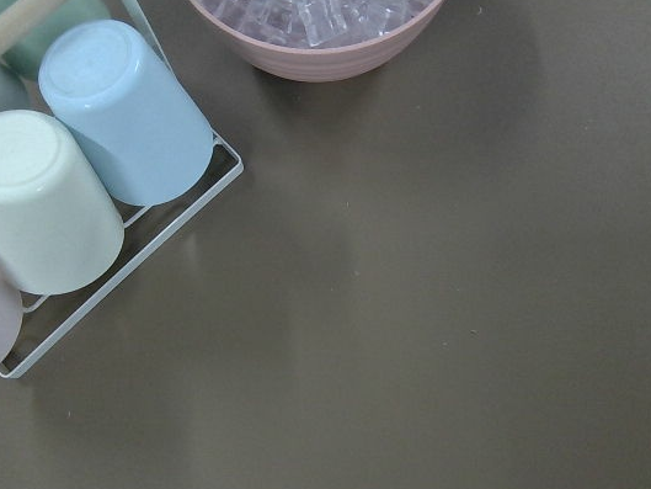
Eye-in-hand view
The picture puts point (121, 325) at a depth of 40.3 cm.
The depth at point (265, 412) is 38.7 cm.
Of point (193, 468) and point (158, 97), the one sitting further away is point (193, 468).
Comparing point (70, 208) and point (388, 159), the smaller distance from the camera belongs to point (70, 208).
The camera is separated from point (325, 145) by 43.9 cm.
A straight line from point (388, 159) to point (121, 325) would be 23.1 cm long.
